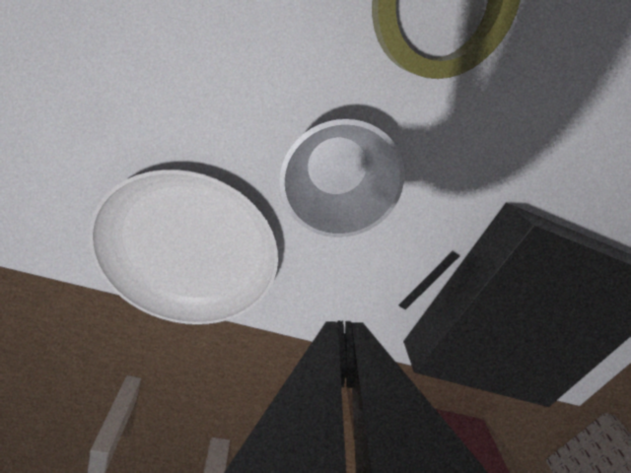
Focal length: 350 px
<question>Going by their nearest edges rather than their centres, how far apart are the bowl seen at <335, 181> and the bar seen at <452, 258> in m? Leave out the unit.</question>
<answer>0.12</answer>
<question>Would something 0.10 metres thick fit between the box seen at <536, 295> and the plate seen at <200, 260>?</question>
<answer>yes</answer>
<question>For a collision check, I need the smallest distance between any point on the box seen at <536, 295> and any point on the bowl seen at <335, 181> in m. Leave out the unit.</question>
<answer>0.12</answer>
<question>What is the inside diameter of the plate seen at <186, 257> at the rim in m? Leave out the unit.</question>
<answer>0.17</answer>
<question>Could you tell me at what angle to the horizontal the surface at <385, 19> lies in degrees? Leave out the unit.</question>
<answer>1</answer>
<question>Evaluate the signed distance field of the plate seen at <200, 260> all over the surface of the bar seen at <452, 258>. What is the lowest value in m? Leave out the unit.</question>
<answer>0.16</answer>
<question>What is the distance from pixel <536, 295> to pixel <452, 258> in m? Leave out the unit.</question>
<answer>0.09</answer>
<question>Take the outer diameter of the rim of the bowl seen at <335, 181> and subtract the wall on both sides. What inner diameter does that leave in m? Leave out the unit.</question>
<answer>0.09</answer>
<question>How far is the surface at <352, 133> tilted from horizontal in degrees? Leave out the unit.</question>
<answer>62</answer>
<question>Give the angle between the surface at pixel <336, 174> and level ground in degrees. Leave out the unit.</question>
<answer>0</answer>
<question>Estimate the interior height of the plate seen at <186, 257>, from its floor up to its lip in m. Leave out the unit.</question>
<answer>0.02</answer>
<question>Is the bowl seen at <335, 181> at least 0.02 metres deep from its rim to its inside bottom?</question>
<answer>yes</answer>
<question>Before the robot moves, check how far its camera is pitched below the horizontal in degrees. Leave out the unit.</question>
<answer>59</answer>
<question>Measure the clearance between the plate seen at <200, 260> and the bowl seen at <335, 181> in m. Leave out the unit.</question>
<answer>0.04</answer>
